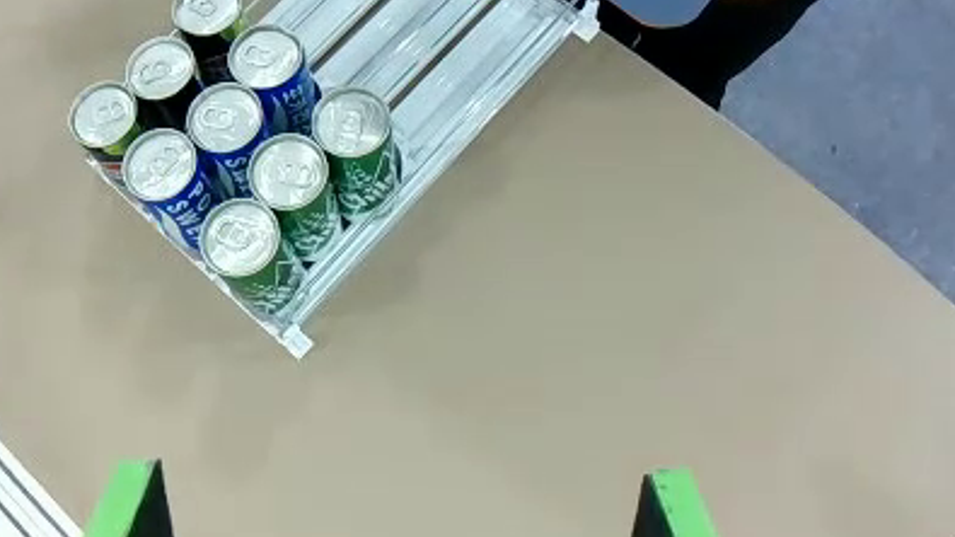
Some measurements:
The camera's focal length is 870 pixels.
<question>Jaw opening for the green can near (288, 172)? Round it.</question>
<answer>4 cm</answer>
